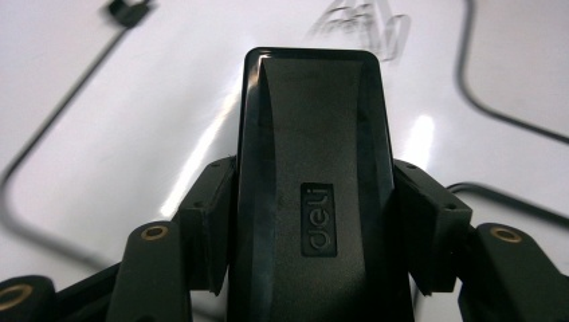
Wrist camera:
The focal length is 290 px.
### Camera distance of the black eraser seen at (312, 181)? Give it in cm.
It's about 8.1 cm away.

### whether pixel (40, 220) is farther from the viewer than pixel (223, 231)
yes

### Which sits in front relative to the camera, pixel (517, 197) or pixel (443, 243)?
Pixel (443, 243) is closer.

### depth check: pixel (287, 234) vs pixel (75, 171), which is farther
Pixel (75, 171).

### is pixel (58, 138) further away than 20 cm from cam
no

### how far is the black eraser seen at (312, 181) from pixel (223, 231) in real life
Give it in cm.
Straight line: 2.7 cm.

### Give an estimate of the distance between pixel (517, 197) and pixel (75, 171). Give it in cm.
About 18.4 cm.

